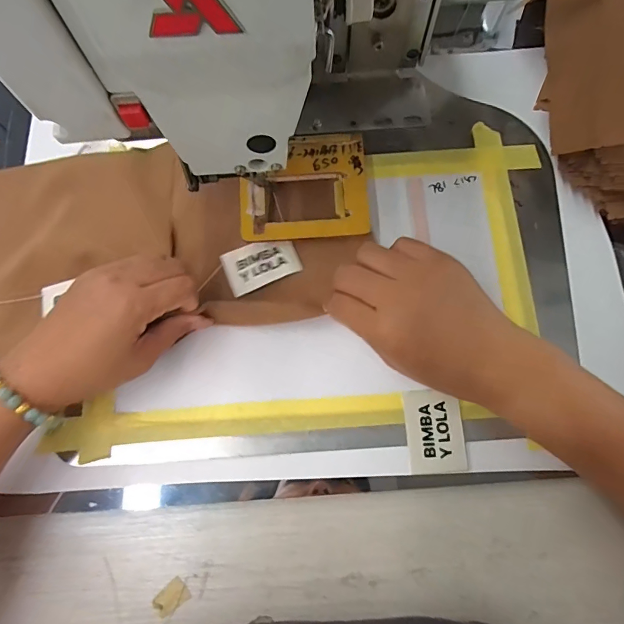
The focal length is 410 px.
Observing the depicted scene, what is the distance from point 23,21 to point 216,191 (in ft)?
0.640

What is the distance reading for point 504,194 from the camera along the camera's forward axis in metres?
0.362

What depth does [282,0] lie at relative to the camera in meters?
0.167

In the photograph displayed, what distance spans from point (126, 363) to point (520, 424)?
26.0 cm

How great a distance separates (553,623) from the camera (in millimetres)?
288

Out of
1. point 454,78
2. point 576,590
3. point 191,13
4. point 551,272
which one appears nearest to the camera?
point 191,13

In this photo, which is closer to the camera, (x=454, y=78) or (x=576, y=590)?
(x=576, y=590)

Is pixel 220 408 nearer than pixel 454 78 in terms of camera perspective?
Yes

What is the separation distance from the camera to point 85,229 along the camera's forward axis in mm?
355

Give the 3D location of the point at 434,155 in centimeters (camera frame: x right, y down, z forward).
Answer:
(11.2, -14.4, 37.9)

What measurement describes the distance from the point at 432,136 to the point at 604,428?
0.276m

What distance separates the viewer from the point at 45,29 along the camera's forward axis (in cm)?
18.1

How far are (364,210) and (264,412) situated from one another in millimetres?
182

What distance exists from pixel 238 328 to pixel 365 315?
0.369ft

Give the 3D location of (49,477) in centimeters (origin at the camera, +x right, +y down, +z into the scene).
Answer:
(-19.5, 12.3, 30.8)

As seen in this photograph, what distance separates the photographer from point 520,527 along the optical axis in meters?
0.305

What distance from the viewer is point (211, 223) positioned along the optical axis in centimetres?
36.4

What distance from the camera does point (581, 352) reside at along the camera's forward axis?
32.5 centimetres

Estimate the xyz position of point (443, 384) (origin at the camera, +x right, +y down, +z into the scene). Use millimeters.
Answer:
(81, 45, 254)

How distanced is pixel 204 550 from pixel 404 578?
0.489 feet

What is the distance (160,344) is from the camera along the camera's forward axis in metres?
0.305

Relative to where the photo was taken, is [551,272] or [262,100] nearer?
[262,100]

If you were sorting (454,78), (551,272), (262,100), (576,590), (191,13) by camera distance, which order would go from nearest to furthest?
(191,13), (262,100), (576,590), (551,272), (454,78)
